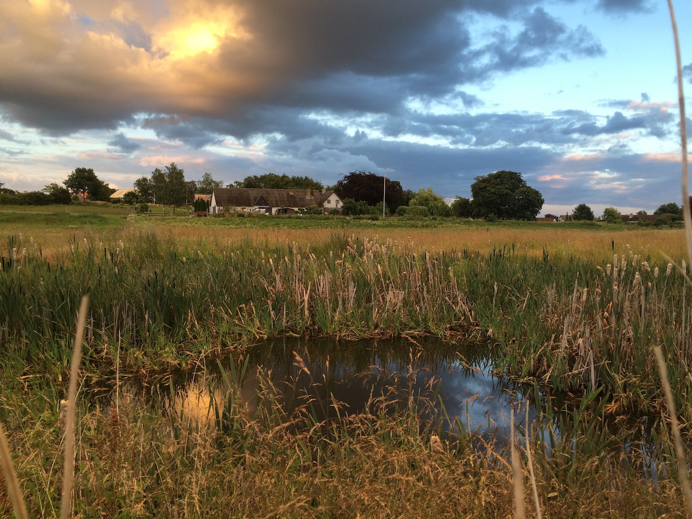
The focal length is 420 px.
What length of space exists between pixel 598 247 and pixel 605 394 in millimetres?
8884

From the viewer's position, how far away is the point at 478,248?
11.5 meters

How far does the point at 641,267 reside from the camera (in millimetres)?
7246

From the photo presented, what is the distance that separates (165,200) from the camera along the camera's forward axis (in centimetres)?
7469

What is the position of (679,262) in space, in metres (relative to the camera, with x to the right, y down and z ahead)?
(7.44, 0.07, 9.46)

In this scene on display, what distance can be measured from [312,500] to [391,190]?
67815 millimetres

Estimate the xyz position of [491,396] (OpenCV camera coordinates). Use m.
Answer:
(1.46, 1.38, 4.26)

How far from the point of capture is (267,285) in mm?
6746

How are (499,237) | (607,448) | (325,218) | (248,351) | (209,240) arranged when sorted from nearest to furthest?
(607,448) < (248,351) < (209,240) < (499,237) < (325,218)

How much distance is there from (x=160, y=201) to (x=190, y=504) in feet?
264

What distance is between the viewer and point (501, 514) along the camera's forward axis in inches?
92.6

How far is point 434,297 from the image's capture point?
691 centimetres

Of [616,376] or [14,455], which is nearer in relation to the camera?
[14,455]

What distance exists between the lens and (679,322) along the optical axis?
4918mm

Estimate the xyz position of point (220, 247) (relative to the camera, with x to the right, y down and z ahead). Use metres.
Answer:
(-3.15, -0.30, 10.62)

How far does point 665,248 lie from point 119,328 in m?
12.7

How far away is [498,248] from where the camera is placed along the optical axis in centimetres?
1190

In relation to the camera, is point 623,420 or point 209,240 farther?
point 209,240

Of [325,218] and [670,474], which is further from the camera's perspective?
[325,218]

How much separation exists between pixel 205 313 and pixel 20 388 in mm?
2213

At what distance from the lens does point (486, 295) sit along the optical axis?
6.89 metres

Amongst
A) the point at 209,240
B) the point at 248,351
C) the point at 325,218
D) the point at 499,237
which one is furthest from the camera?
the point at 325,218

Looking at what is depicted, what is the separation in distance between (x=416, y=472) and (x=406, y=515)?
45 centimetres
